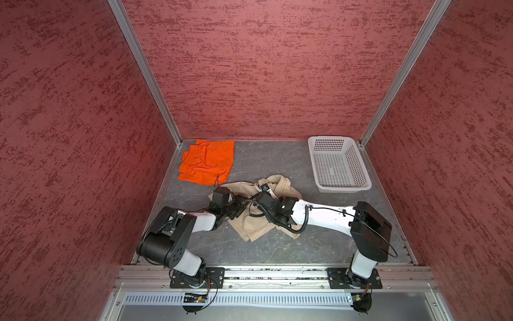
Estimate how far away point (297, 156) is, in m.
1.166
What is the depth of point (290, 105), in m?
1.063
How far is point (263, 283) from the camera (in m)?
0.744
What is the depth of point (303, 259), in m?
0.803
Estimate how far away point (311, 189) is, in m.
1.020
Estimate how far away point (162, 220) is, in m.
0.485
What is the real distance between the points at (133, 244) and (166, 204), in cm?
20.8
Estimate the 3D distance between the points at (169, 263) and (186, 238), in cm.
6.3
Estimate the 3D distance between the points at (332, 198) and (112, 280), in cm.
99.2
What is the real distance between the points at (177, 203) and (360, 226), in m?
0.830
